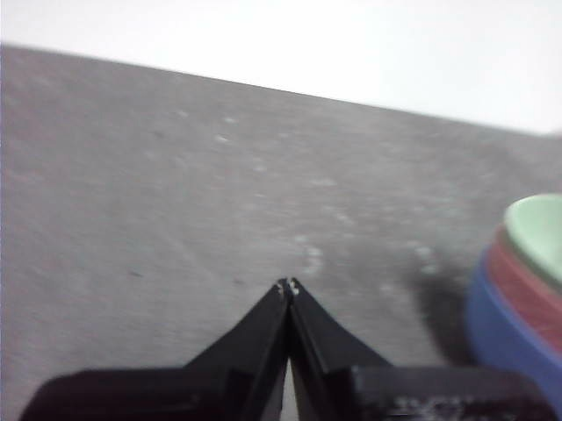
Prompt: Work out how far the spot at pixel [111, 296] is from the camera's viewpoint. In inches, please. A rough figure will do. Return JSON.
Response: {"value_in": 10}

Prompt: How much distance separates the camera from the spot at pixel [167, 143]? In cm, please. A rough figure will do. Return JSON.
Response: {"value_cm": 47}

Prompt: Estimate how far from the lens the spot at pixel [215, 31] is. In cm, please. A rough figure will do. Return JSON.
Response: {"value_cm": 71}

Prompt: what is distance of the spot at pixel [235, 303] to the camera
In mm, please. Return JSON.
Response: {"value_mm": 286}

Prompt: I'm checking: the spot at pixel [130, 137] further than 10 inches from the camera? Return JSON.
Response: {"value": true}

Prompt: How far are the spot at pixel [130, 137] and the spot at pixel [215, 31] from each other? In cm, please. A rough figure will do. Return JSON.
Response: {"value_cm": 34}

